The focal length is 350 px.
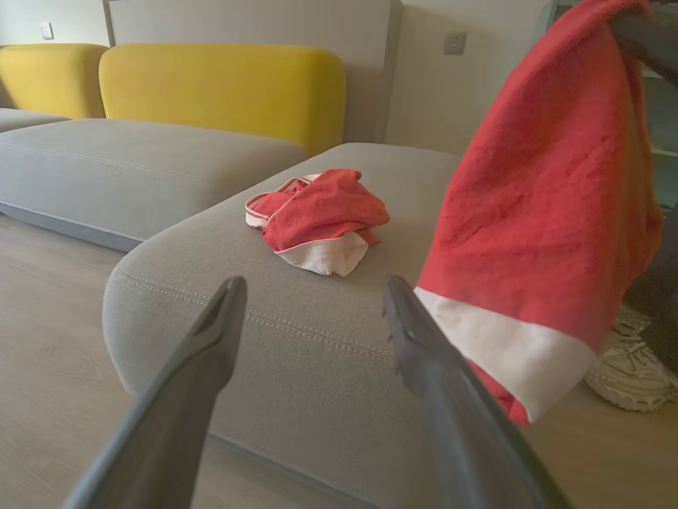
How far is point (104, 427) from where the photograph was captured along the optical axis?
0.616m

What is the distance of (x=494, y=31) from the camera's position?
4.422 ft

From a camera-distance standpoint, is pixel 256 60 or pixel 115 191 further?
pixel 256 60

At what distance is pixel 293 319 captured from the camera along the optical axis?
41.1 centimetres

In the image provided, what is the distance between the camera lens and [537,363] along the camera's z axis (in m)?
0.136

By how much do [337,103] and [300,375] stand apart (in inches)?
44.60

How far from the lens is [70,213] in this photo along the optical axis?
1.069 meters

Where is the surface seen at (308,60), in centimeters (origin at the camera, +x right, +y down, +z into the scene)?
(-10.7, -68.2, 118.4)

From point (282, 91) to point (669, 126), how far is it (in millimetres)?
1470

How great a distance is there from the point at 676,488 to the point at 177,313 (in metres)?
0.907

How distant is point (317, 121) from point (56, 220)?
971 mm

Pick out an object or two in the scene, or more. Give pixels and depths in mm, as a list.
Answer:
- held garment (546, 213): 145 mm

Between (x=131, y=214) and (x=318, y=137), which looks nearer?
(x=131, y=214)

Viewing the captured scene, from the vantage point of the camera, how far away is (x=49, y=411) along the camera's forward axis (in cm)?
63.5

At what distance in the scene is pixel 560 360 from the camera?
0.443 ft

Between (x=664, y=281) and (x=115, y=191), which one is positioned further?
(x=115, y=191)

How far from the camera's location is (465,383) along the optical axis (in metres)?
0.071

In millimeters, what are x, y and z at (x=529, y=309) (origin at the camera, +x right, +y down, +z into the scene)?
(76, 22, 142)
